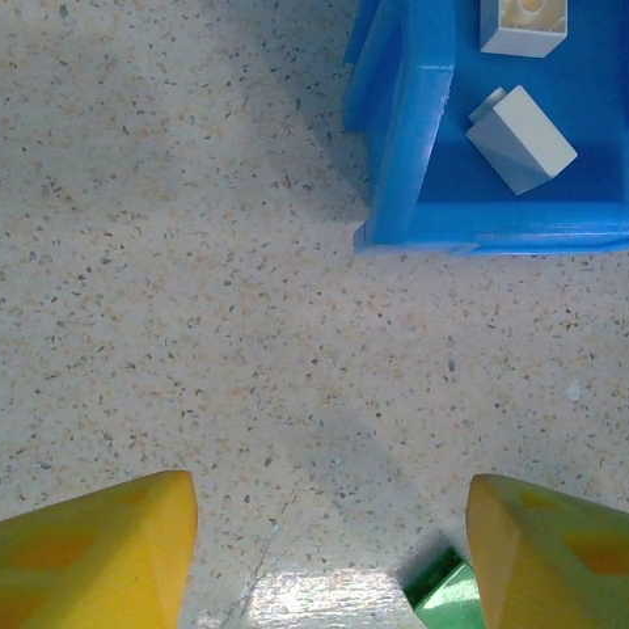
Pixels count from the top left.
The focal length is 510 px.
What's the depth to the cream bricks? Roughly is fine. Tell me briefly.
Somewhere near 21 centimeters.

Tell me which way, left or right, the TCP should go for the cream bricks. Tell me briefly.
The answer is right.

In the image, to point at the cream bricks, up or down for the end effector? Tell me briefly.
Nudge it up.

